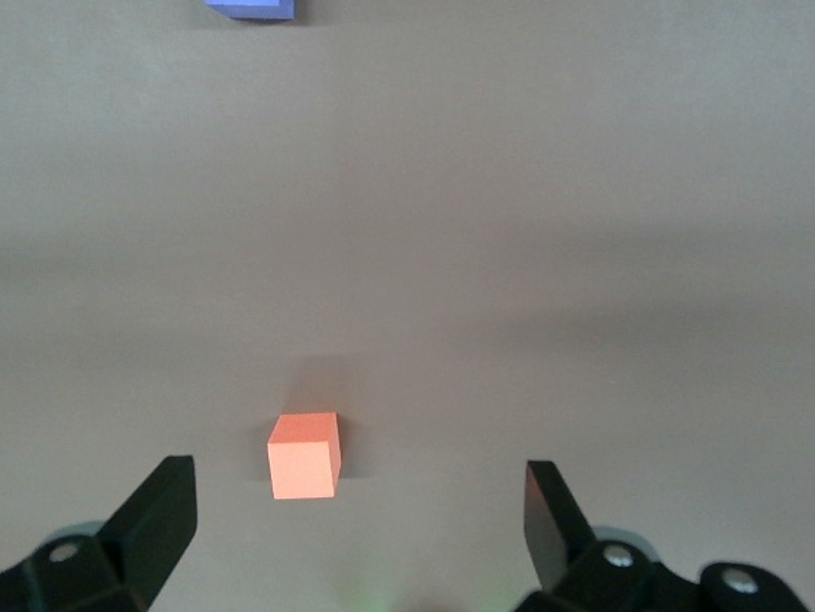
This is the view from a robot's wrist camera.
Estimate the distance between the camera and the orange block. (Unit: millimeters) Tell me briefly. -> About 545 millimeters.
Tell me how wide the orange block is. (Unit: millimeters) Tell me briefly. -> roughly 71 millimeters
